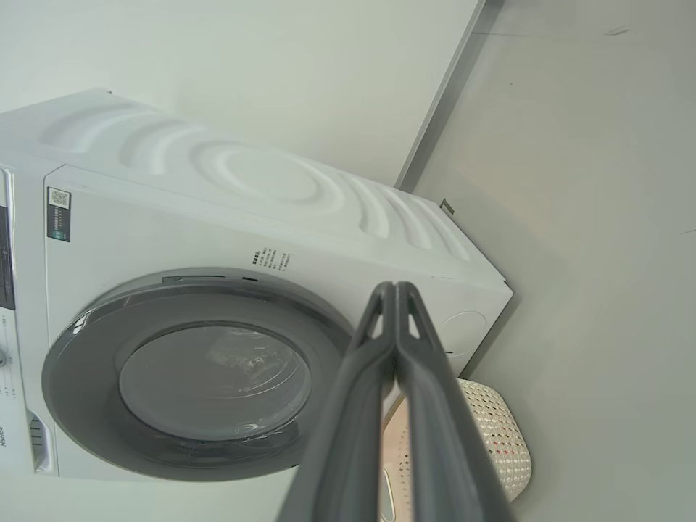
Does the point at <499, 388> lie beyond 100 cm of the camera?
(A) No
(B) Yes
A
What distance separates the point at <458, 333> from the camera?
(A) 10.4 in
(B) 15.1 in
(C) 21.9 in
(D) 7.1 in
C
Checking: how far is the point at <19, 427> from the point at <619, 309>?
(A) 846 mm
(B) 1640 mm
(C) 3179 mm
A
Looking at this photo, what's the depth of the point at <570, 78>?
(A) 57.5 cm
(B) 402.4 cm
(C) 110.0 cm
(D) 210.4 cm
A
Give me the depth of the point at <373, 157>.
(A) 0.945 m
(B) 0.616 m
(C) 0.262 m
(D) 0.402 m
A
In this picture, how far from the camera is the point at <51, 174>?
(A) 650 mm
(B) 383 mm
B
